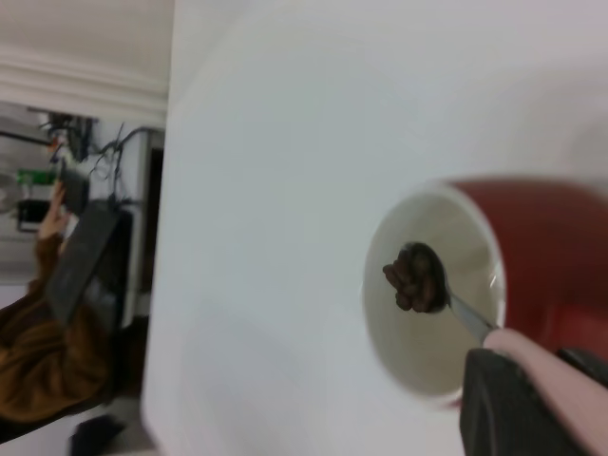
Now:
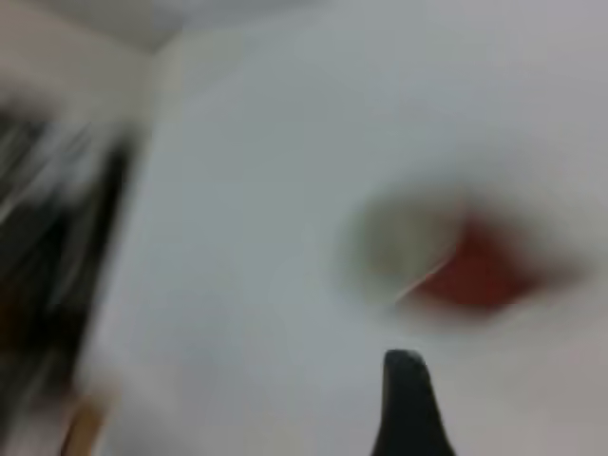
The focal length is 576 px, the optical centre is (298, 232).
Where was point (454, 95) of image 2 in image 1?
[499, 48]
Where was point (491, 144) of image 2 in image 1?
[571, 115]
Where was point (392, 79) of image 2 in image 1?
[409, 42]
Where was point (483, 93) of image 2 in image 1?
[542, 38]
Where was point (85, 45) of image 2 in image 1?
[73, 76]
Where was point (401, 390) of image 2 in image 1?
on the gripper
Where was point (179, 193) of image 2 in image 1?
[202, 222]
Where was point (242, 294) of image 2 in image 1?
[286, 342]
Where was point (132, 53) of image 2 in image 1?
[126, 71]
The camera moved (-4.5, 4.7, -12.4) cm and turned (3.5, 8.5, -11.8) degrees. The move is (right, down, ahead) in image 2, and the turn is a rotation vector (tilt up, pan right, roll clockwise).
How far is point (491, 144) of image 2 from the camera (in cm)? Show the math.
Match in image 1: (571, 115)
Lens distortion: small
Without the rotation = (571, 115) rotated by (-3.5, -8.5, 11.8) degrees = (485, 203)
Parallax in y = 203 - 144 = 59 px
Pixels from centre = 203 - 232 = -29 px
Depth = (focal length × move down - pixels from centre × move ahead) / parallax = (576 × 4.7 - (-29) × (-12.4)) / 59 = (2707.2 - 359.6) / 59 = 2347.6 / 59 = 39.8 cm
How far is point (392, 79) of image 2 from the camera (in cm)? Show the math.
Match in image 1: (409, 42)
Lens distortion: small
Without the rotation = (409, 42) rotated by (-3.5, -8.5, 11.8) degrees = (353, 101)
Parallax in x = 353 - 392 = -39 px
Pixels from centre = 353 - 298 = 55 px
Depth = (focal length × move right - pixels from centre × move ahead) / parallax = (576 × (-4.5) - 55 × (-12.4)) / (-39) = (-2592 - (-682)) / (-39) = -1910 / (-39) = 49.0 cm
